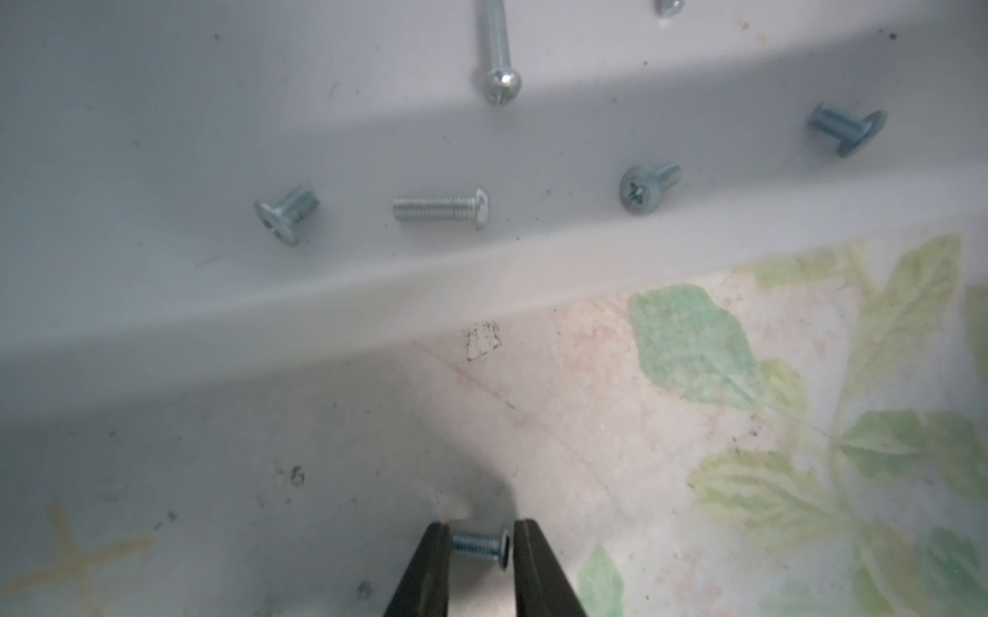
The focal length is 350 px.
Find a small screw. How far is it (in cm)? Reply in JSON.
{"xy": [831, 121], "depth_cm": 10.2}
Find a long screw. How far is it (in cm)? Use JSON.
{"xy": [413, 209], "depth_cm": 8.8}
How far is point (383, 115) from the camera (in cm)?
8.8
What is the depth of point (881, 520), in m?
0.121
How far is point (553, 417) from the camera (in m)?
0.100
